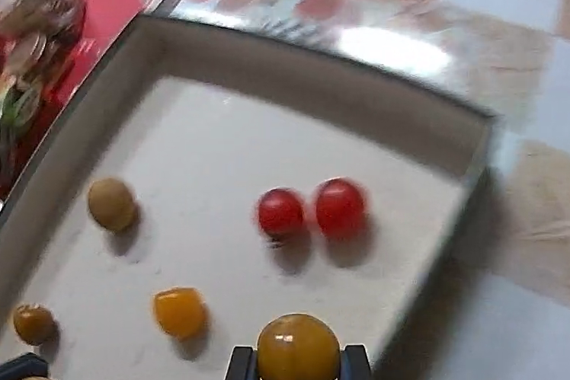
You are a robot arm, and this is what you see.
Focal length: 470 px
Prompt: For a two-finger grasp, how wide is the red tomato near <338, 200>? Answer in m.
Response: 0.019 m

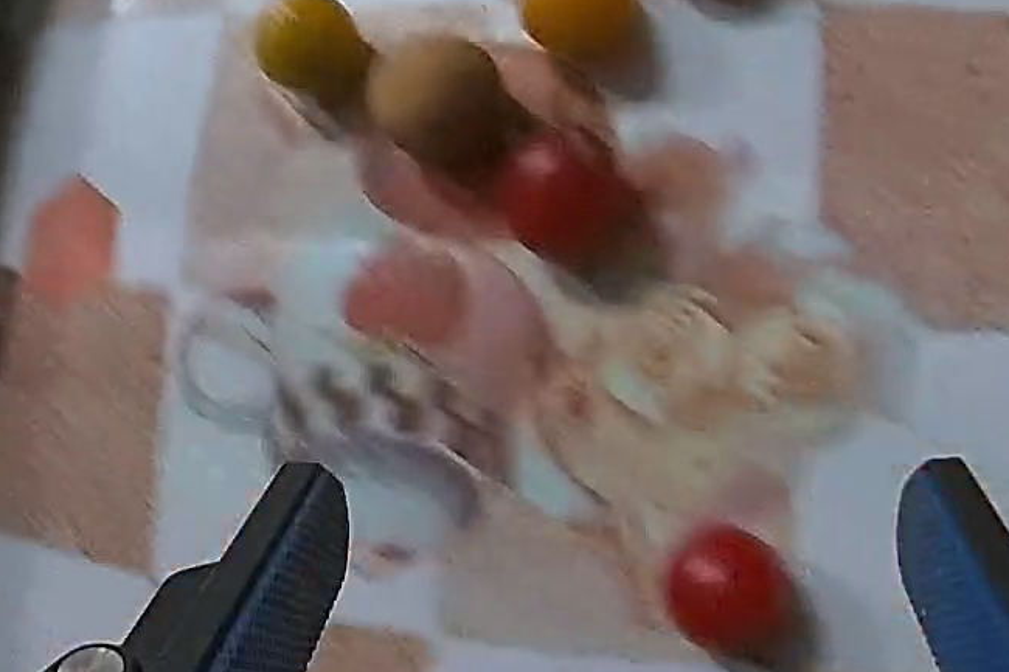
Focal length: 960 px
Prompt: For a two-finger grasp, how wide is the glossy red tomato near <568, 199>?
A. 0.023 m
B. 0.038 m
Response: A. 0.023 m

